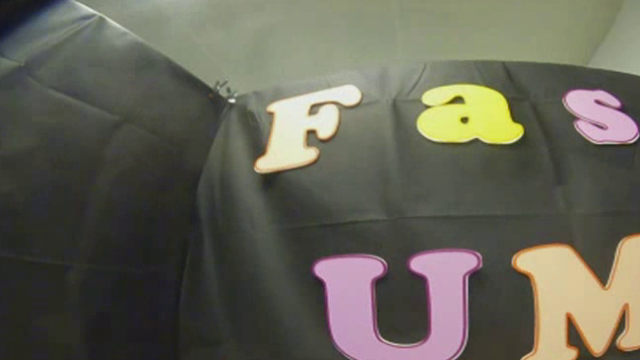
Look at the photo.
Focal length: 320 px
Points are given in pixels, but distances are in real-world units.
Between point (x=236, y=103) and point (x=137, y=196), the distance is 52.4 centimetres.
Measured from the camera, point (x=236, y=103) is 100.6 centimetres away.
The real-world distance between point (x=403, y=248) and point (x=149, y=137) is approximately 65.5 centimetres.
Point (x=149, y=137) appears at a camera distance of 68.6 centimetres.
